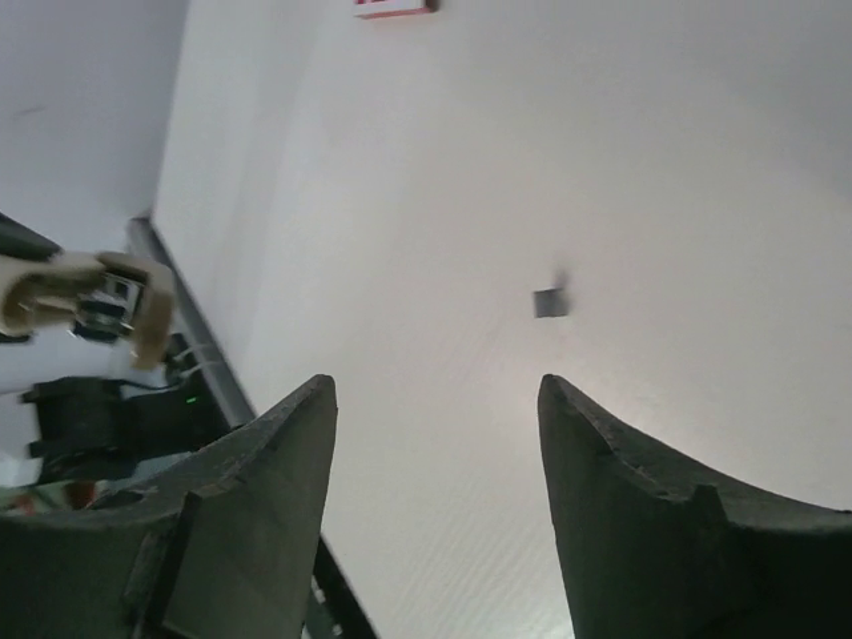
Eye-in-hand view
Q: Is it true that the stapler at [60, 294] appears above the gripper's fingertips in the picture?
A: yes
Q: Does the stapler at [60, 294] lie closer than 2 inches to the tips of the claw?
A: no
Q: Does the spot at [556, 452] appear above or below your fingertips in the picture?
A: below
